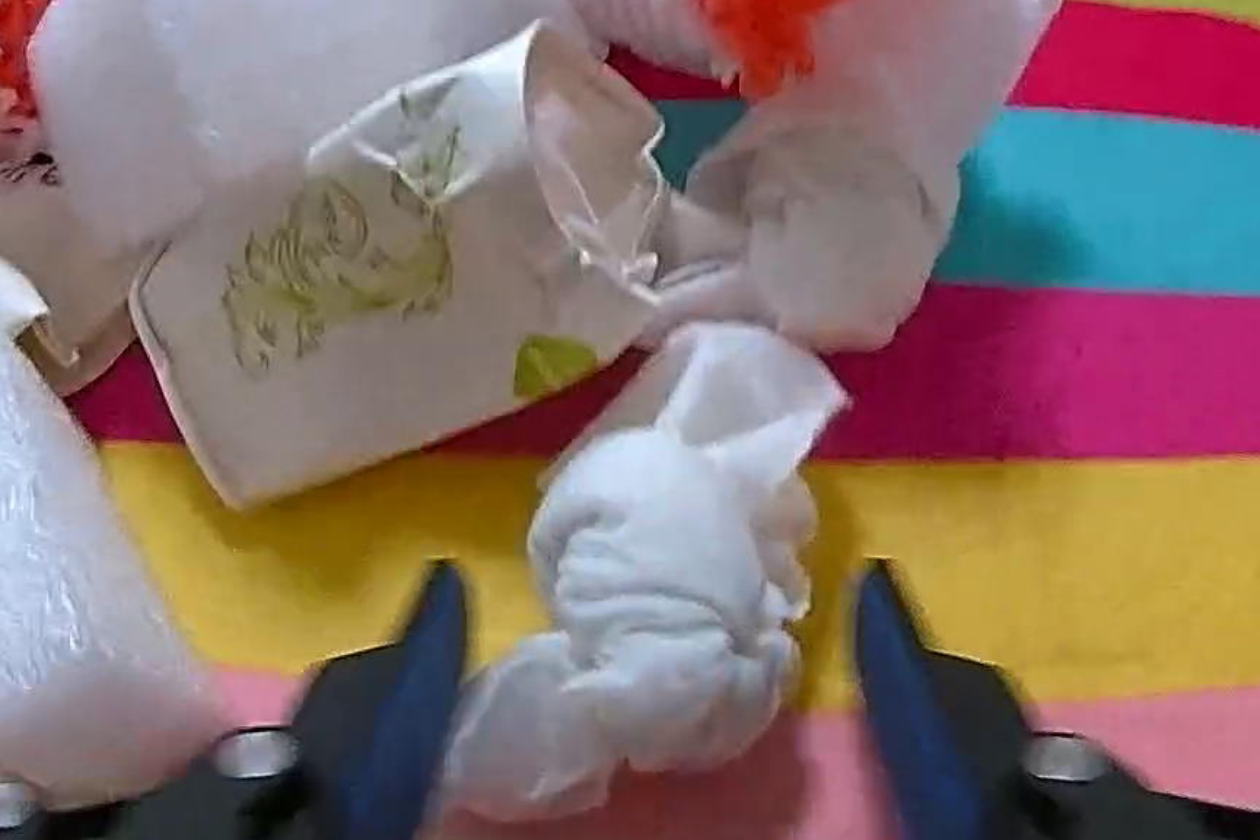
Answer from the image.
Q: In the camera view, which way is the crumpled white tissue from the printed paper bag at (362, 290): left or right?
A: right
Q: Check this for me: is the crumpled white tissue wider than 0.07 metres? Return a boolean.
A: false
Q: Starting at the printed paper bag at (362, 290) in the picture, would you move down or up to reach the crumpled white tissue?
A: down
